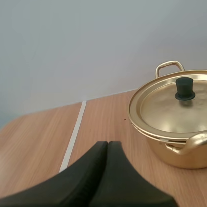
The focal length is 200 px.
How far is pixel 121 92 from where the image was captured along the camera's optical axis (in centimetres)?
49.6

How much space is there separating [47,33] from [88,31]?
0.088 m

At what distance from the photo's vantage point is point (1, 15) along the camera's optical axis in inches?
16.56

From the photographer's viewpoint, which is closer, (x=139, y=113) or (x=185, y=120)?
(x=185, y=120)

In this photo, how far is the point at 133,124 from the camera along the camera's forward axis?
0.259 meters

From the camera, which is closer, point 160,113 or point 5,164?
point 160,113

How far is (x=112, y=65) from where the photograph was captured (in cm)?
45.8

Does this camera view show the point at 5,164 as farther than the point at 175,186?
Yes

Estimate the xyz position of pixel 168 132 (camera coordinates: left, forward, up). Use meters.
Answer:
(-0.074, 0.217, -0.034)

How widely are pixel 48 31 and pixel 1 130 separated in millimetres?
279

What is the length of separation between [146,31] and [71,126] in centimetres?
26.0

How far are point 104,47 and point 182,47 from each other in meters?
0.176

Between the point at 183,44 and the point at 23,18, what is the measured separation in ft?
1.120

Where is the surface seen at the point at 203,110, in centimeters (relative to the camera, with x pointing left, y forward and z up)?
(-12.3, 22.7, -0.8)

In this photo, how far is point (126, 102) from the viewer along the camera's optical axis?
449 millimetres

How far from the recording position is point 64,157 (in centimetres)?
35.8

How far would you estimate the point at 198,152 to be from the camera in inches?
8.39

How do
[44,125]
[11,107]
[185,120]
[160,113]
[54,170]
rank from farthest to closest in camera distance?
[11,107]
[44,125]
[54,170]
[160,113]
[185,120]

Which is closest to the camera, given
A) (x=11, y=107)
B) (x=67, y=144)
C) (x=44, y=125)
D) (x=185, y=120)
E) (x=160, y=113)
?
(x=185, y=120)

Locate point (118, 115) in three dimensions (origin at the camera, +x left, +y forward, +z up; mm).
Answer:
(-33, 414, -26)

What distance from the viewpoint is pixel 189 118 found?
0.225 metres

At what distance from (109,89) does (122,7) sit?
0.627ft

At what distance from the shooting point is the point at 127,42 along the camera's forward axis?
424mm
